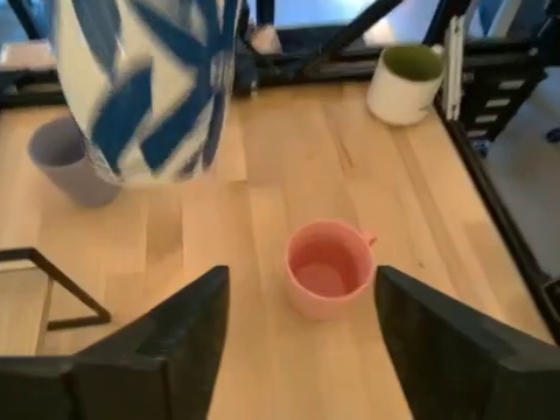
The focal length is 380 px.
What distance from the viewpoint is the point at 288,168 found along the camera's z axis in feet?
1.86

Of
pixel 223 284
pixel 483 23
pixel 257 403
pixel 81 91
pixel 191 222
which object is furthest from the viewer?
pixel 483 23

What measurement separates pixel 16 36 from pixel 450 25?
2.19m

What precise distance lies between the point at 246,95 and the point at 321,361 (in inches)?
17.45

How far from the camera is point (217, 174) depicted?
1.822ft

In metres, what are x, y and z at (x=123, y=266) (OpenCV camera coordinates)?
(-0.199, 0.072, 0.470)

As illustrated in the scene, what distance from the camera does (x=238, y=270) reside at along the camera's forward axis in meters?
0.48

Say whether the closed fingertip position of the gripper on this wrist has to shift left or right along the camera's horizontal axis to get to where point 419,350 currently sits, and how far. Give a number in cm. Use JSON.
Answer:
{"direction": "right", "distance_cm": 2.4}

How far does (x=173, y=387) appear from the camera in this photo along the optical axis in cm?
6.2

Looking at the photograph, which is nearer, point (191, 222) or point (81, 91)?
point (81, 91)

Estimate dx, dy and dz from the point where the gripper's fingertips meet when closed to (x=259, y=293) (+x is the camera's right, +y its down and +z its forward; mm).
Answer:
(-31, 82, 352)

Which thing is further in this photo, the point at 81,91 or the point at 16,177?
the point at 16,177

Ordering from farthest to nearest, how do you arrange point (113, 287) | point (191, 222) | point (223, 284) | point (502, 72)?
point (502, 72) → point (191, 222) → point (113, 287) → point (223, 284)

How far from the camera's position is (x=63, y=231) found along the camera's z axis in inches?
19.35

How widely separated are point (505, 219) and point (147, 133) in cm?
53.1

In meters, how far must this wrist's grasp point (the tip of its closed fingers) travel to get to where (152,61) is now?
0.10

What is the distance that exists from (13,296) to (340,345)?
327 millimetres

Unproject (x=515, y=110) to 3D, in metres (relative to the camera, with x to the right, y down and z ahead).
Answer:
(0.483, -0.205, 0.791)

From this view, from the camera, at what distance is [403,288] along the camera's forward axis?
90 mm

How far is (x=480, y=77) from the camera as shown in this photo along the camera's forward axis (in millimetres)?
713

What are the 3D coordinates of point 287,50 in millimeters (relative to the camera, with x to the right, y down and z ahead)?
(13, -290, 691)

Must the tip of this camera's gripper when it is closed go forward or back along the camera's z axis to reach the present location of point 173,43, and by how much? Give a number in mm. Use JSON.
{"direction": "forward", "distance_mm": 30}

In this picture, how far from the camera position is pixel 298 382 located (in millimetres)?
410

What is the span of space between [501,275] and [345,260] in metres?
0.21

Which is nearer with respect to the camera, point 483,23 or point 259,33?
point 259,33

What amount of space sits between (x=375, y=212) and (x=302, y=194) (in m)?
0.10

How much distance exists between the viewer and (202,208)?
1.714 ft
